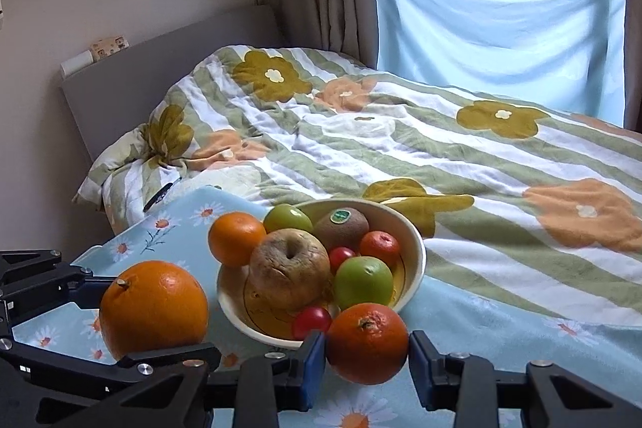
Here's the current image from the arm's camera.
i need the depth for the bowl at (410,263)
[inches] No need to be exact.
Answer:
14
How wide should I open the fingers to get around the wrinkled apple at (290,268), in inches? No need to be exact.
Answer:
3
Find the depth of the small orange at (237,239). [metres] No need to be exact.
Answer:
0.34
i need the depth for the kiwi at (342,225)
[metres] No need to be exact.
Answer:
0.38
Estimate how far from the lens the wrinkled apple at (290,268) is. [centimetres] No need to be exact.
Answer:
31
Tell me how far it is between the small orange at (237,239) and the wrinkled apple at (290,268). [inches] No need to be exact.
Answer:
3
